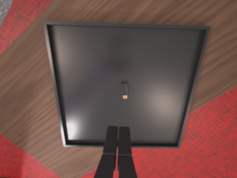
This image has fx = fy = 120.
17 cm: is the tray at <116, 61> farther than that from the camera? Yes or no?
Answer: Yes.
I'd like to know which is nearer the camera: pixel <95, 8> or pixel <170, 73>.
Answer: pixel <95, 8>
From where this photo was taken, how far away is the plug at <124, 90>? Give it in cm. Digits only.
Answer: 23.3
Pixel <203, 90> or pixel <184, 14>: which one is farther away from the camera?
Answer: pixel <203, 90>
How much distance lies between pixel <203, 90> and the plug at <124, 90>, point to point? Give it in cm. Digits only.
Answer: 16.0
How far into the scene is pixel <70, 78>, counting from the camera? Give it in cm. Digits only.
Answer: 22.9
